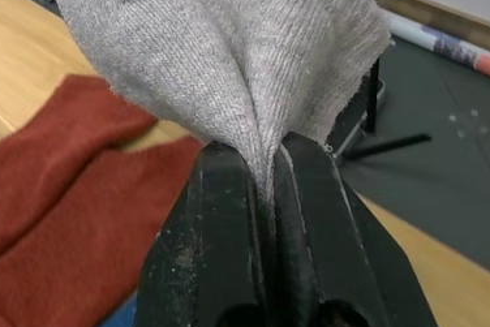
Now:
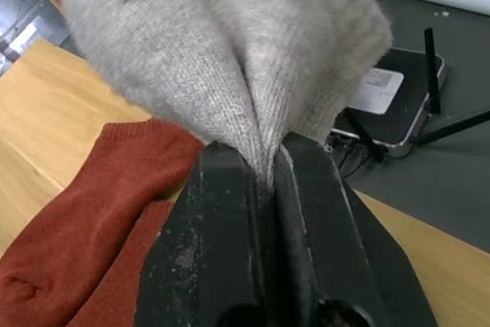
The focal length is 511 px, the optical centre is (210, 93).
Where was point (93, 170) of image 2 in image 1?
[48, 115]
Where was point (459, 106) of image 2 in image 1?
[391, 128]
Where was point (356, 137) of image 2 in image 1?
hidden
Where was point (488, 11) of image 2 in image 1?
[430, 46]
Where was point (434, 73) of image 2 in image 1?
[374, 95]
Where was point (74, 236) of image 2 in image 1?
[22, 174]
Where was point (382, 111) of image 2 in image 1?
hidden
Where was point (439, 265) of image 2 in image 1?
hidden
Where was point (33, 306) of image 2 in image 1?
out of view
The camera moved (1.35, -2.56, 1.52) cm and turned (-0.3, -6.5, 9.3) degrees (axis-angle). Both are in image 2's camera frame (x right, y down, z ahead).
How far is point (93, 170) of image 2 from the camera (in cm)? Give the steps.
In image 1: (48, 115)
Lens distortion: small
With the camera's turn undone = (48, 115) rotated by (0.3, 6.5, -9.3) degrees = (115, 132)
Parallax in y = 132 - 170 = -38 px
Pixels from centre = 132 - 93 = 39 px
Depth = (focal length * move down - pixels from centre * move ahead) / parallax = (511 * (-2.56) - 39 * 1.52) / (-38) = (-1308.16 - 59.28) / (-38) = -1367.44 / (-38) = 36.0 cm
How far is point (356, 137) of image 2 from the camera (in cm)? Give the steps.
In image 1: hidden, so can't triangulate
Depth by eye ~ 92.9 cm
